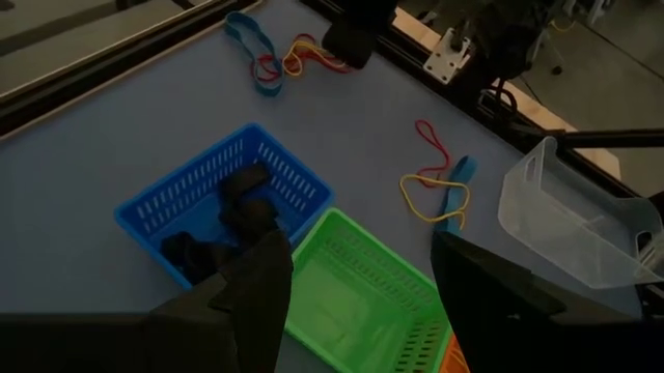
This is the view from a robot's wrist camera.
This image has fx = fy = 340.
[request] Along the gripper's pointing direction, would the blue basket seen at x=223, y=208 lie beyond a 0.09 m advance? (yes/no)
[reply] yes
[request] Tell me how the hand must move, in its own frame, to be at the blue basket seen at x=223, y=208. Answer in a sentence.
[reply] In the end effector's own frame, reaching the blue basket seen at x=223, y=208 takes a move of 11.9 cm left, 7.4 cm down and 20.4 cm forward.
